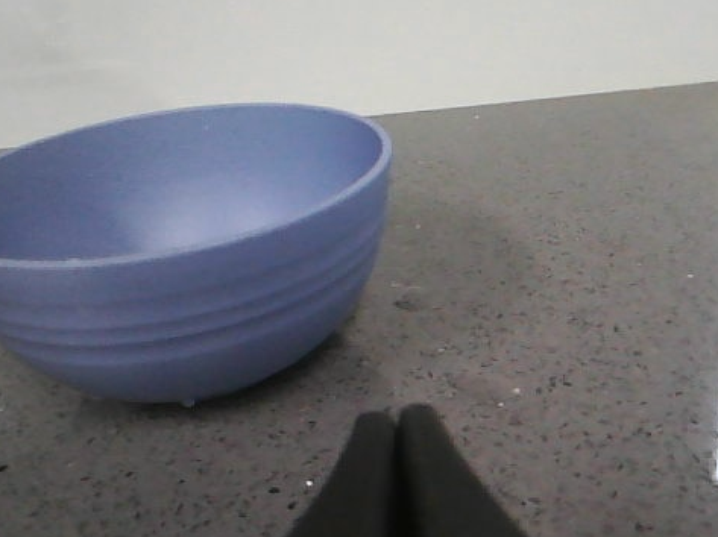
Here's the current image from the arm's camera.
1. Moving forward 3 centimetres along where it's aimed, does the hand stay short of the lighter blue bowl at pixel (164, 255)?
Yes.
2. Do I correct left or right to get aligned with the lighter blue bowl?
Left.
